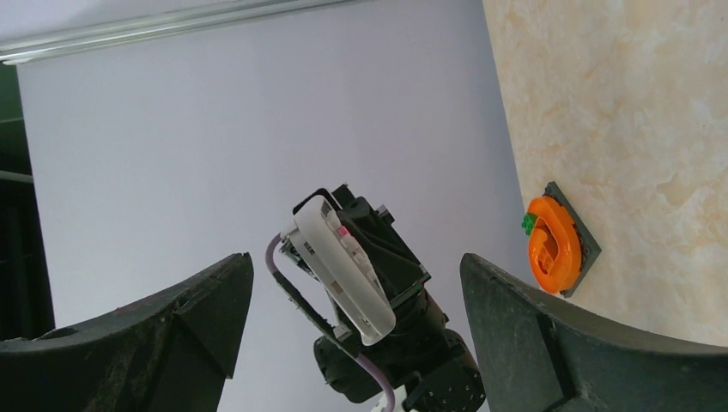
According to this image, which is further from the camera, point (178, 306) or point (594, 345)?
point (178, 306)

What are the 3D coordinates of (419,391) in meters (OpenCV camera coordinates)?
(0.051, 0.168, 0.339)

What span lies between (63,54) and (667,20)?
0.973 m

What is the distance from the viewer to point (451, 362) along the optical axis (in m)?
0.335

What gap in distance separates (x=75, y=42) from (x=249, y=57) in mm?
340

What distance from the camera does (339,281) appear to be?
12.6cm

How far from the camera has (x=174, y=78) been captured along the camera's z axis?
735 millimetres

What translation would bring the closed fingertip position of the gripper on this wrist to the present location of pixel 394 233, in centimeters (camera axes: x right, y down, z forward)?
(2.8, -0.1, 14.6)

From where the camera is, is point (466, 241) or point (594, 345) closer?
point (594, 345)

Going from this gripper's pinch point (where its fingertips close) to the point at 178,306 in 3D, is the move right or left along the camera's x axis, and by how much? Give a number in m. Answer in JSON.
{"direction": "left", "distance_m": 0.041}

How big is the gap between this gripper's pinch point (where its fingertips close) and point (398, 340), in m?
0.212

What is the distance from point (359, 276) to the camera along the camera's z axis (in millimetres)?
127

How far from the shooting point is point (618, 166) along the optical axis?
410mm

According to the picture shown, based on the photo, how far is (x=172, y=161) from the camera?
0.727 meters

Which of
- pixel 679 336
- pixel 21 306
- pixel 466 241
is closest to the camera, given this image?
pixel 679 336

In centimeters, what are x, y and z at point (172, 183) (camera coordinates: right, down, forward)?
(-37.5, -5.0, 72.4)

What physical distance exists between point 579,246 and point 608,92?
0.659ft

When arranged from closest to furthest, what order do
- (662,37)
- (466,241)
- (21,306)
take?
(662,37)
(466,241)
(21,306)

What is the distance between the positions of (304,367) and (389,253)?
54.8cm

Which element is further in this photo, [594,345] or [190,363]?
[190,363]

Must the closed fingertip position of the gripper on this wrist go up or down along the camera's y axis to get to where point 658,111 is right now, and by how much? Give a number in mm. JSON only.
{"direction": "up", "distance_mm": 112}

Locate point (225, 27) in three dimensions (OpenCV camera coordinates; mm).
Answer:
(-279, -363, 740)

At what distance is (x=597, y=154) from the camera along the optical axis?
44.1 cm

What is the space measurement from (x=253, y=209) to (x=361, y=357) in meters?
0.481

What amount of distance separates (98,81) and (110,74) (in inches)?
1.09

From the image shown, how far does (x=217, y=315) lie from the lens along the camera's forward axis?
4.38 inches

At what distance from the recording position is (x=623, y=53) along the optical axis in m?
0.374
